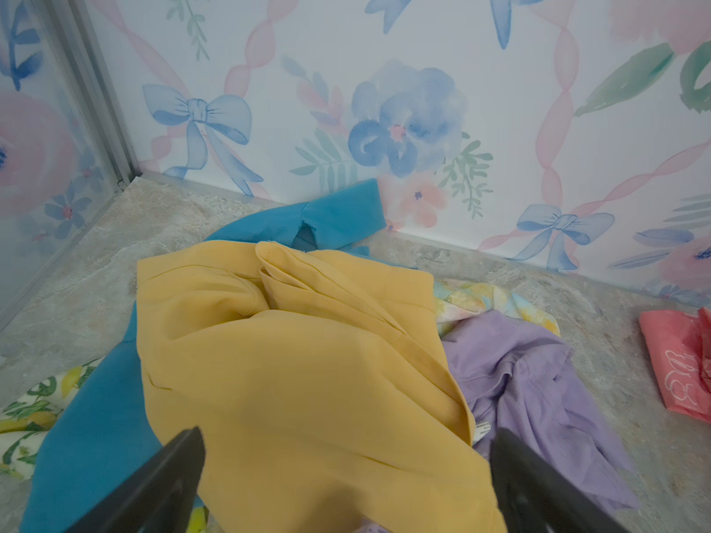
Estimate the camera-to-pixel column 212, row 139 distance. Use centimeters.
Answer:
43.0 cm
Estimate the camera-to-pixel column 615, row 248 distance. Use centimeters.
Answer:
51.7 cm
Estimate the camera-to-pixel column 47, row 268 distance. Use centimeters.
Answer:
36.7 cm
